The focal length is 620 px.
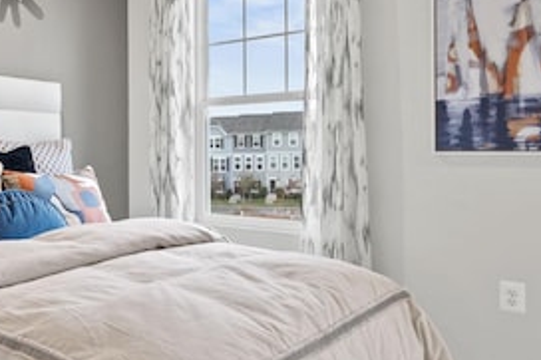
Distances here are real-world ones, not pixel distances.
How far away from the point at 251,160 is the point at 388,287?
5.73 ft

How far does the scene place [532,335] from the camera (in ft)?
9.78

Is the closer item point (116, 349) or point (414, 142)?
point (116, 349)

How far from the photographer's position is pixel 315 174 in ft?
11.0

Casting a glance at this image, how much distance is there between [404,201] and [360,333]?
146 centimetres

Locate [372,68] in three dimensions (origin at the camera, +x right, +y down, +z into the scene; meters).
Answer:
(0.48, -0.56, 3.24)

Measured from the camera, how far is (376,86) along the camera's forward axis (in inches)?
127

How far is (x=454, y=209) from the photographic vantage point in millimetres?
3106

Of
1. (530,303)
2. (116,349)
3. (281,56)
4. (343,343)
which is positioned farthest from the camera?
(281,56)

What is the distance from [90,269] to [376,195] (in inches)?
72.0

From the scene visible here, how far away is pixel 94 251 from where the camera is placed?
1.86 meters

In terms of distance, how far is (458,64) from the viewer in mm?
3042

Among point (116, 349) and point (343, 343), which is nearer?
point (116, 349)

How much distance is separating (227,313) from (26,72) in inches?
92.2

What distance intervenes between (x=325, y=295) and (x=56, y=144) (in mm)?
1816

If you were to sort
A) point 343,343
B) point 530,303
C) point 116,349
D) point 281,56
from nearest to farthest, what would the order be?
1. point 116,349
2. point 343,343
3. point 530,303
4. point 281,56

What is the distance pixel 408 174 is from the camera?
319cm

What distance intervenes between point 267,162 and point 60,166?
125 cm

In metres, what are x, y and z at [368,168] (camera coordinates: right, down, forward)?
(0.46, -0.06, 3.26)

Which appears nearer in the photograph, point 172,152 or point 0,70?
point 0,70

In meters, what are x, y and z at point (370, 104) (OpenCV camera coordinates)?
(0.47, -0.38, 3.25)

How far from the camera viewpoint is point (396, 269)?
3236 mm

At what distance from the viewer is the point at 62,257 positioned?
5.73ft
